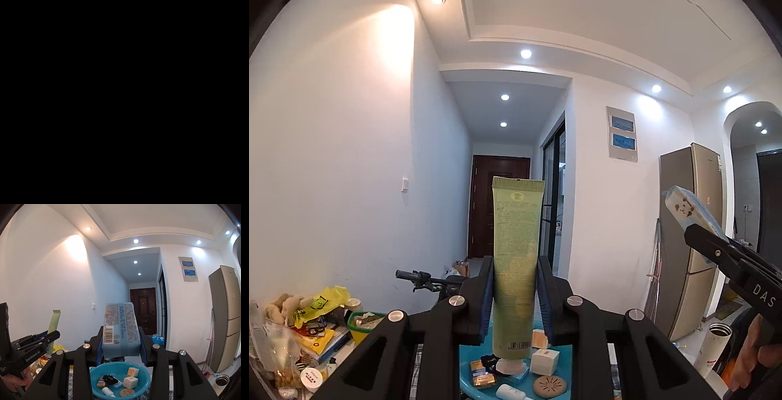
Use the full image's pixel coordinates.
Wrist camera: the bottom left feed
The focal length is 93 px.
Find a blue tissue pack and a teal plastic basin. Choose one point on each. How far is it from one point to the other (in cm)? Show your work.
Blue tissue pack: pixel (121, 332), depth: about 9.5 cm
Teal plastic basin: pixel (143, 371), depth: about 42.6 cm
Offset in the image plane: about 38.3 cm
Depth offset = 42.6 - 9.5 = 33.1 cm
Straight-line distance = sqrt(offset in the image plane^2 + depth offset^2) = sqrt(38.3^2 + 33.1^2) = 50.6 cm
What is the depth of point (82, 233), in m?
1.118
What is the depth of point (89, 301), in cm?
140.6
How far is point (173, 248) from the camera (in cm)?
134.5
